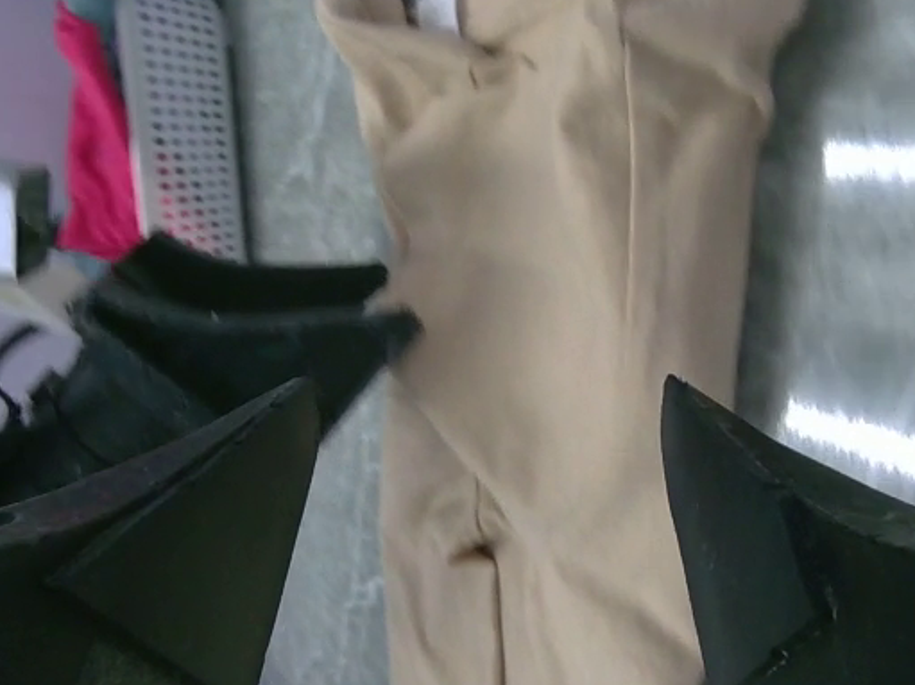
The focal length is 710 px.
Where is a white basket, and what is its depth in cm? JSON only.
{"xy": [169, 22], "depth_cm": 54.0}
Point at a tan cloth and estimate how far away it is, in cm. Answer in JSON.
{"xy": [563, 149], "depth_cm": 18.7}
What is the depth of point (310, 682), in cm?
66.0
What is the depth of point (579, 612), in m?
0.262
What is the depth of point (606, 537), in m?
0.239
